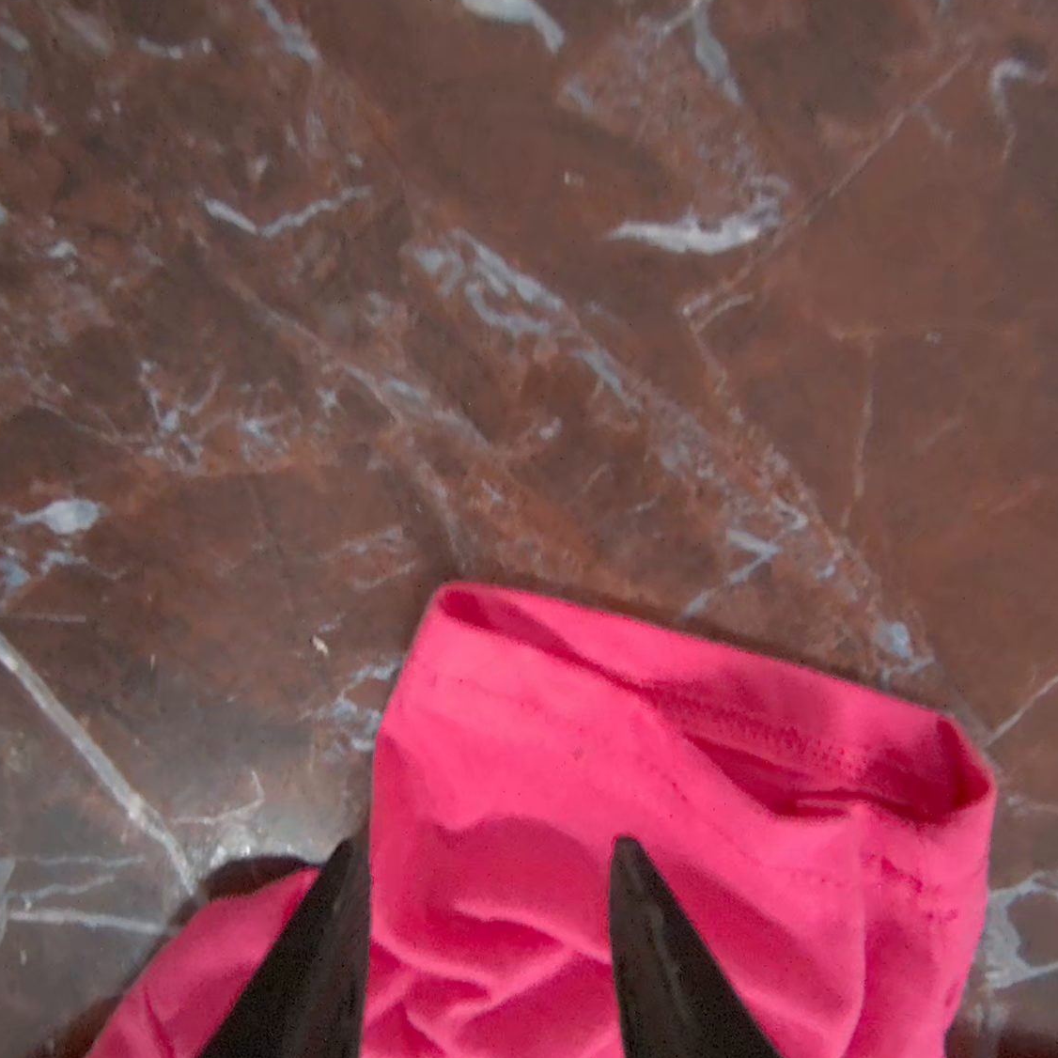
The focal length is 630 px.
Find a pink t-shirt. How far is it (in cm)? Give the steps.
Pixel: (576, 725)
Edges: (370, 831), (986, 855)
Apparent size = √((986 − 370)² + (855 − 831)²) = 616 px
Physical size ≈ 13.6 cm
Depth = focal length × physical size ÷ apparent size = 630 × 13.6 ÷ 616 = 13.9 cm
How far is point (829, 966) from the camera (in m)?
0.134
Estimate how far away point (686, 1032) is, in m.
0.061
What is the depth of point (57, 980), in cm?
15.7
